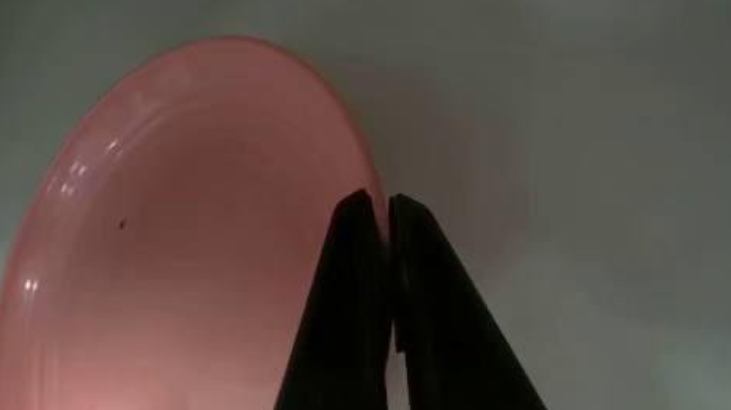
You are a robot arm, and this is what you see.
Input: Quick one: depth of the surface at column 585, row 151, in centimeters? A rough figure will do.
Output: about 18 centimeters
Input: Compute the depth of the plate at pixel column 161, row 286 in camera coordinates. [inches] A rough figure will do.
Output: about 7 inches
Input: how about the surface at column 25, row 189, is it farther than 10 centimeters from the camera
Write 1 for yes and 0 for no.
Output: 1
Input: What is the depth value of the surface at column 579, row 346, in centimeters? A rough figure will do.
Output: about 15 centimeters
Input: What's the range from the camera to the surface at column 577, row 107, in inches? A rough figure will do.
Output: about 7 inches
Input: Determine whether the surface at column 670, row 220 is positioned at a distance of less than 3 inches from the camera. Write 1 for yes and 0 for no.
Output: 0
